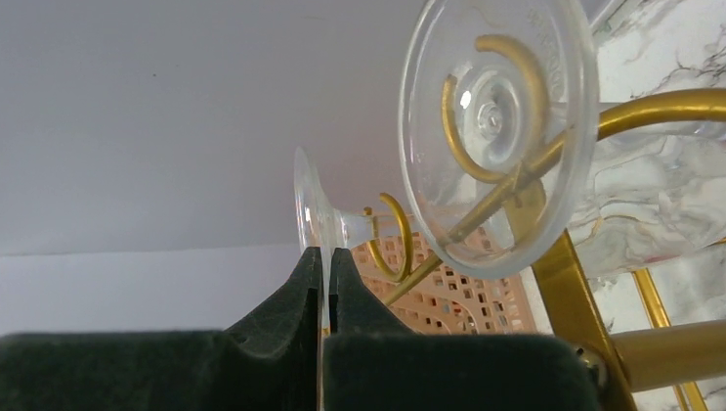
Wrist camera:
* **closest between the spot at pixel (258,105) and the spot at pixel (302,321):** The spot at pixel (302,321)
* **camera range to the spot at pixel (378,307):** 9.1 centimetres
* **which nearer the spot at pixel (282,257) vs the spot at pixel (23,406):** The spot at pixel (23,406)
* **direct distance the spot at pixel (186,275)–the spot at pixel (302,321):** 93.3 centimetres
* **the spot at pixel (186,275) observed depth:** 92.6 centimetres
